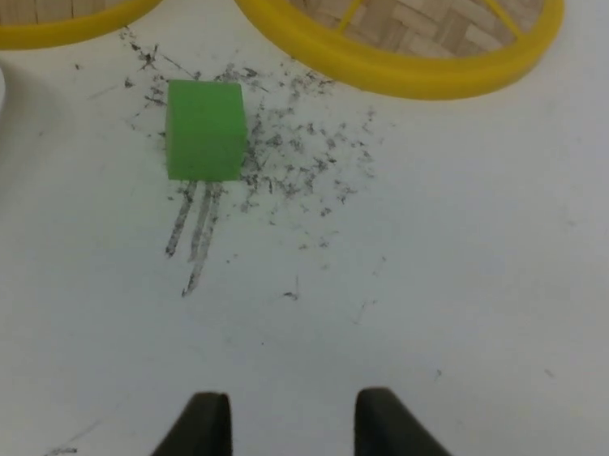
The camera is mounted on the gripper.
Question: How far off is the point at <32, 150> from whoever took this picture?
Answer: ~34.8 cm.

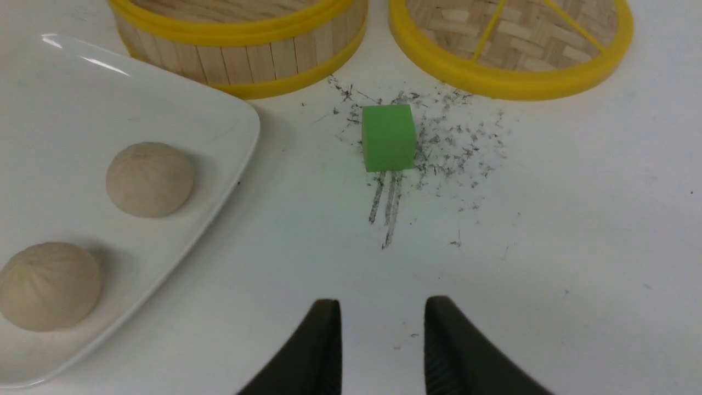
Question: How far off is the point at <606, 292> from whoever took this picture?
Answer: ~31.2 cm.

